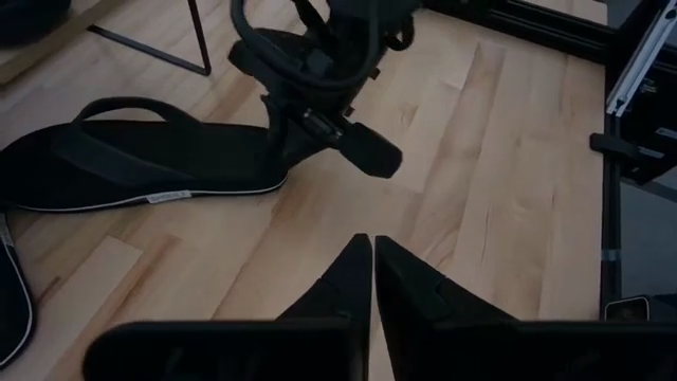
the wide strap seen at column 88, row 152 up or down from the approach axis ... down
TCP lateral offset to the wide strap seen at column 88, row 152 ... 26.6 centimeters left
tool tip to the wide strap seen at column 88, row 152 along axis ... 23.9 centimeters
